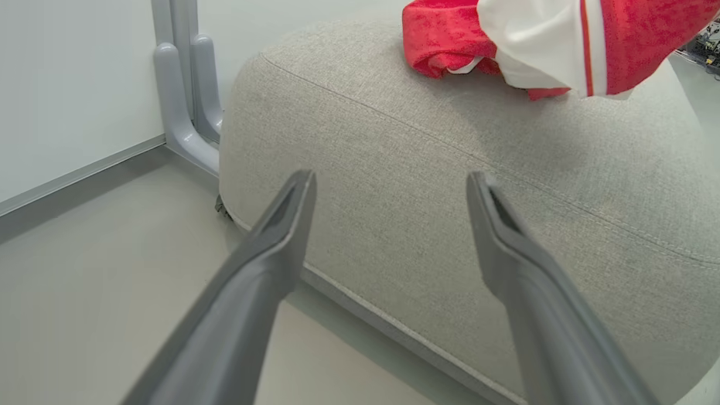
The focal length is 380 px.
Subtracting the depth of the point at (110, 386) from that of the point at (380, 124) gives -3.9 inches.
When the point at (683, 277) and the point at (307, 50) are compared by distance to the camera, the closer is the point at (683, 277).
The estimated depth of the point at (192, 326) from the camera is 2.6 inches.
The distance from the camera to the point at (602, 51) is 8.1 inches.
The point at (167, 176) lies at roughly 27.2 inches from the camera.
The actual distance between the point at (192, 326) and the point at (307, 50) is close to 14.8 inches.
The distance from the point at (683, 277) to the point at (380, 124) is 10.5 inches.
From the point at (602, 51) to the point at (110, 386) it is 22.2 inches.
